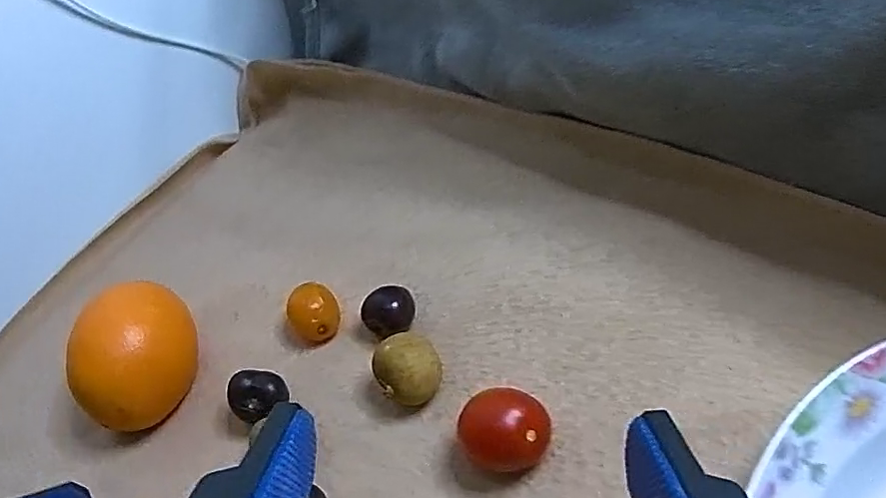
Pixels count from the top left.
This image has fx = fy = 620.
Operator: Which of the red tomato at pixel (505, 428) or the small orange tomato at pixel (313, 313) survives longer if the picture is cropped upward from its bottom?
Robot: The small orange tomato.
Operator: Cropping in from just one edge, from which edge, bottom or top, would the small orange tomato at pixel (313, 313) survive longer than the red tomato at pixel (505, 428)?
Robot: Bottom.
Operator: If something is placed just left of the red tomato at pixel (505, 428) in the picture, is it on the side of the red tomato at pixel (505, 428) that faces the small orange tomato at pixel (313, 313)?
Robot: Yes.
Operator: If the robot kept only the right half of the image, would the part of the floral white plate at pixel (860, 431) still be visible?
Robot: Yes.
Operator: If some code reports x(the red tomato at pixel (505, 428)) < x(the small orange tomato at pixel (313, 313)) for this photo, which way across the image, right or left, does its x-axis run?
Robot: Left.
